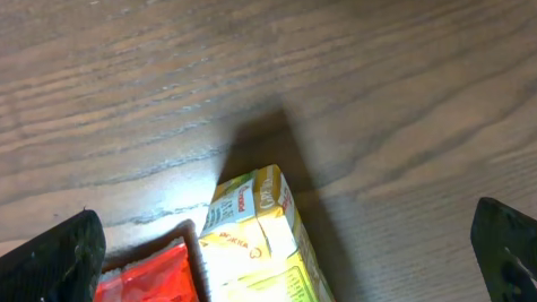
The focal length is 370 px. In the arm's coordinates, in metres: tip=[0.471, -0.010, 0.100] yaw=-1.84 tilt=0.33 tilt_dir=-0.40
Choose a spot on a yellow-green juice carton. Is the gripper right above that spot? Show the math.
Yellow-green juice carton: pixel (259, 230)
Spot straight below the gripper: (270, 148)
Gap right in the image ≈ -0.006 m
Gap up in the image ≈ -0.022 m
Image right, in the arm's axes = (cos(yaw), sin(yaw)) = (cos(-1.84), sin(-1.84)) = (-0.266, -0.964)
Image up, in the arm's axes = (-sin(yaw), cos(yaw)) = (0.964, -0.266)
Move = gap right · image right + gap up · image up = -0.006 · (-0.266, -0.964) + (-0.022) · (0.964, -0.266) = (-0.020, 0.012) m
New position = tip + move = (0.471, -0.010) + (-0.020, 0.012) = (0.451, 0.002) m
Length of the move = √((-0.020)² + 0.012²) = 0.023 m
Lined up (within 0.02 m)? 0.023 ≥ 0.02, so no
